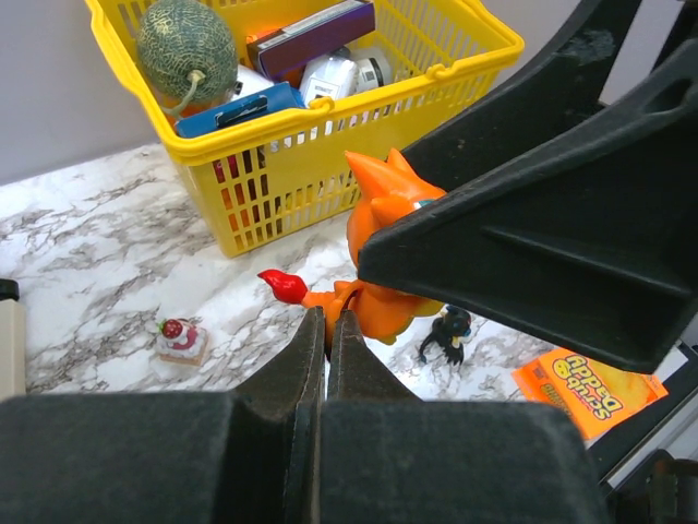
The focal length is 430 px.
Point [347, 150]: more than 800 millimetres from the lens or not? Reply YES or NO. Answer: NO
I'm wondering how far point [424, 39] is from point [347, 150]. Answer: about 274 millimetres
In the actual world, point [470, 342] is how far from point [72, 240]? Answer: about 554 millimetres
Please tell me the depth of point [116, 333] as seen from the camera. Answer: about 515 millimetres
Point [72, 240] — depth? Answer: about 574 millimetres
